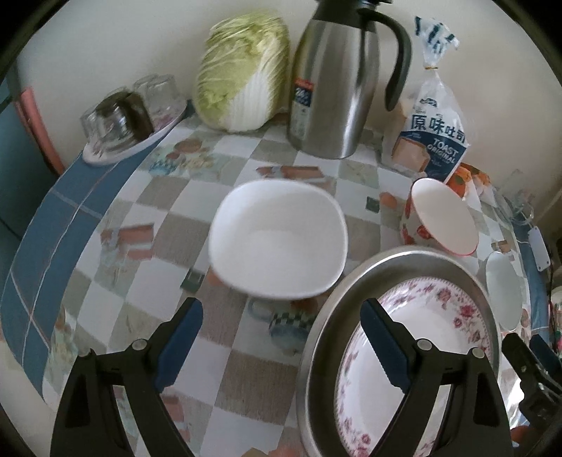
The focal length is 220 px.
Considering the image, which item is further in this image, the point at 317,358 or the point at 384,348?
the point at 317,358

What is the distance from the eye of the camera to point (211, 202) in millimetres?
260

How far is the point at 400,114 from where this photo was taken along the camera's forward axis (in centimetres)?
23.9

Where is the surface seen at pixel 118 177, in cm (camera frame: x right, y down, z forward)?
(-27.3, -10.8, 27.9)

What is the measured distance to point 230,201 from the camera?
0.186 m

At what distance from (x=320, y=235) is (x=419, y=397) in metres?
0.170

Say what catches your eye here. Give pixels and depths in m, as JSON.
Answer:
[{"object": "white square bowl", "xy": [278, 243], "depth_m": 0.236}, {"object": "floral plate", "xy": [439, 334], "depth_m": 0.160}, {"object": "steel basin", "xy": [351, 281], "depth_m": 0.154}]

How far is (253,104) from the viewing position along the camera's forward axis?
271 millimetres

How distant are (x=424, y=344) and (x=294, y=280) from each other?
15.4cm

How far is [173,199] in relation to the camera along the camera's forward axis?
10.20 inches

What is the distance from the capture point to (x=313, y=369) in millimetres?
122

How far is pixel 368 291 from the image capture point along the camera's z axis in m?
0.154

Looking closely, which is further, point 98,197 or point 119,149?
point 119,149

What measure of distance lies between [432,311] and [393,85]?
0.251 metres

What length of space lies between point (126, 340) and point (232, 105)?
33.2 centimetres

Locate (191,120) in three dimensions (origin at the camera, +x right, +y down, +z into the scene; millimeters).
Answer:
(-178, -243, 360)

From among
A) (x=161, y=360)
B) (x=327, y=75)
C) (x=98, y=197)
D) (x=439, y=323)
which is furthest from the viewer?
(x=98, y=197)

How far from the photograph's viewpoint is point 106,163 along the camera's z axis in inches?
11.67
